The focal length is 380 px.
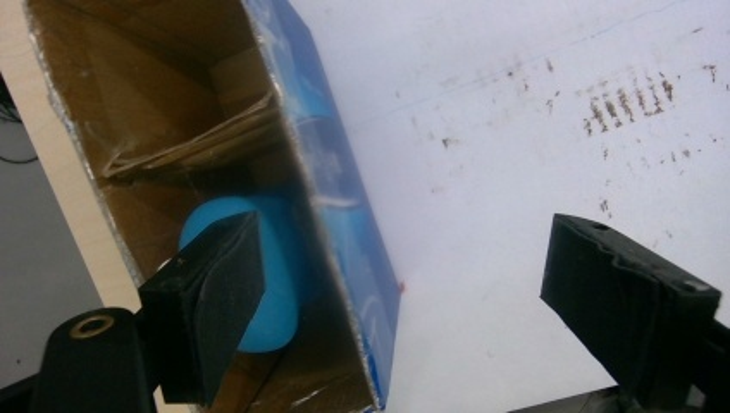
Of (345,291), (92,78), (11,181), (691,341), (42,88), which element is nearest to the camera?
(691,341)

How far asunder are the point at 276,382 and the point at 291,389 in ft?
0.068

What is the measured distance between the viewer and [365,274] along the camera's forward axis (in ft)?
0.717

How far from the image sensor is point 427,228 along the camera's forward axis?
331 mm

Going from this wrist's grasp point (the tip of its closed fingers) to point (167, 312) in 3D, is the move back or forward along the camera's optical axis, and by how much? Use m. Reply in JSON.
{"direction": "back", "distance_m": 0.050}

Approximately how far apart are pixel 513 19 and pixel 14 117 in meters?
1.364

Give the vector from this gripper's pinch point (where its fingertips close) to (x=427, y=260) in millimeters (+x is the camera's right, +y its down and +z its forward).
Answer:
(46, 41, 221)

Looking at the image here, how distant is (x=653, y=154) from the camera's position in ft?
1.004

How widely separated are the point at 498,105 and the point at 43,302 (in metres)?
1.427

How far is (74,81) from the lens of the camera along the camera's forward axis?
185mm

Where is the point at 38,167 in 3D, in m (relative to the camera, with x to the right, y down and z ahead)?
(-0.950, -0.114, 1.078)

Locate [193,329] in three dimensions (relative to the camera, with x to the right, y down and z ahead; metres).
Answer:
(-0.030, 0.022, 0.065)

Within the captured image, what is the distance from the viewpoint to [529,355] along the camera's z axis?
0.339 m

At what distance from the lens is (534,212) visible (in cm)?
32.1

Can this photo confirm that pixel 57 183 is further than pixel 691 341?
Yes

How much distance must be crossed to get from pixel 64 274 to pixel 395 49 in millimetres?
1273

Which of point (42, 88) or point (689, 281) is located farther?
point (42, 88)

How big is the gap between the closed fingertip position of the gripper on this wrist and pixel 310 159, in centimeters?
7.4

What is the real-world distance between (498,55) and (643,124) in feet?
0.430

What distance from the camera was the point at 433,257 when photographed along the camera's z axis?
0.334m

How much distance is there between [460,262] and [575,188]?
0.115 metres

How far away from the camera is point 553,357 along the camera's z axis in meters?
0.337

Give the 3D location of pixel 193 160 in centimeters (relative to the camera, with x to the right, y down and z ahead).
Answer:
(-10.8, -2.9, 23.4)

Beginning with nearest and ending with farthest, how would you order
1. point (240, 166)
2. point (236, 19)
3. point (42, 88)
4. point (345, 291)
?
point (345, 291) → point (236, 19) → point (240, 166) → point (42, 88)

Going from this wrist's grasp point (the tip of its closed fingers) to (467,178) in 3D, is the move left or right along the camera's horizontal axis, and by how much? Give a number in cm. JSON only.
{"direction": "right", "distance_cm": 7.8}

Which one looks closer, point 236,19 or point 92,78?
point 92,78

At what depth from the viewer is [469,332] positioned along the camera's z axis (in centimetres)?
34.1
